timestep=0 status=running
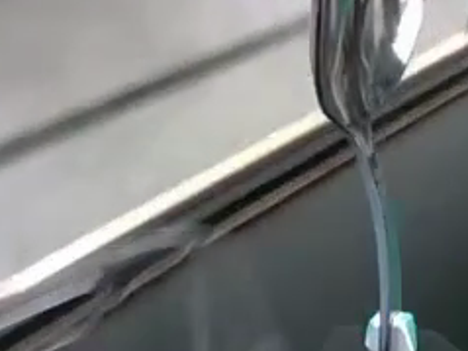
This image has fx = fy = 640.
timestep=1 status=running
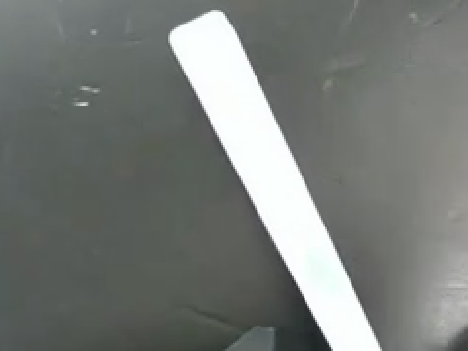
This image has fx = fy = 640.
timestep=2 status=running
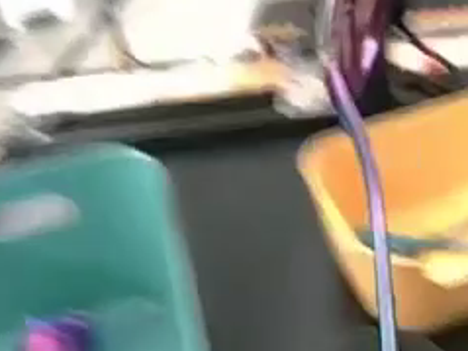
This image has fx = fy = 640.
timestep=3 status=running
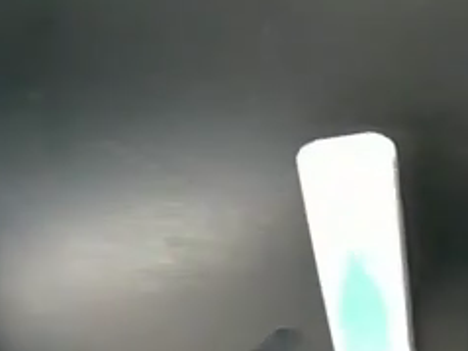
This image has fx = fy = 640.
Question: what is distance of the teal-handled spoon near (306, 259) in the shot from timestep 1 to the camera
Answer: About 11 cm.

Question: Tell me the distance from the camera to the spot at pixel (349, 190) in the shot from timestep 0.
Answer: About 40 cm.

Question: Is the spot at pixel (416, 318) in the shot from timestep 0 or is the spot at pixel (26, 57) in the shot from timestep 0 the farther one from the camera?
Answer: The spot at pixel (26, 57) in the shot from timestep 0.

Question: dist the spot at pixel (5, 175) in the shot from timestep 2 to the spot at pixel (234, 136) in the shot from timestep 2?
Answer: About 26 cm.

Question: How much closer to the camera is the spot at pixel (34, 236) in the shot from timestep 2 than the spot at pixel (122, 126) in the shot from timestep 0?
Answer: 129 cm.

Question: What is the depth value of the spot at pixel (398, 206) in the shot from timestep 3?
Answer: About 10 cm.

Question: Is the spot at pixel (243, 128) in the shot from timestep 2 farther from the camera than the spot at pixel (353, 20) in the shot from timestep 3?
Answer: Yes.

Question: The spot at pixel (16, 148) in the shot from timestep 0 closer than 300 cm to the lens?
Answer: Yes.

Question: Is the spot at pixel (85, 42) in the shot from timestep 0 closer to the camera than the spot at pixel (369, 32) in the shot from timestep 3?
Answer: No.

